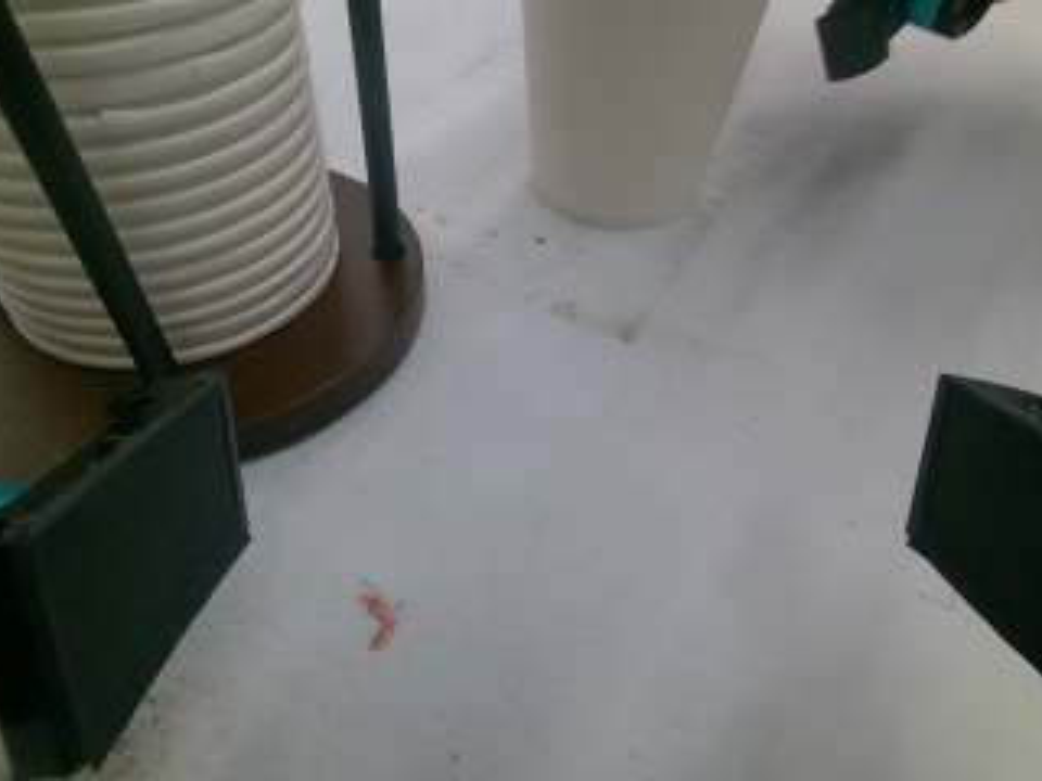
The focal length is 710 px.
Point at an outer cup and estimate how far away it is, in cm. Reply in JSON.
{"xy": [633, 60], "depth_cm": 17.2}
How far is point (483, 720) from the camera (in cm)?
11.3
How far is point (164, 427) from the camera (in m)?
0.072
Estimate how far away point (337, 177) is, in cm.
20.3
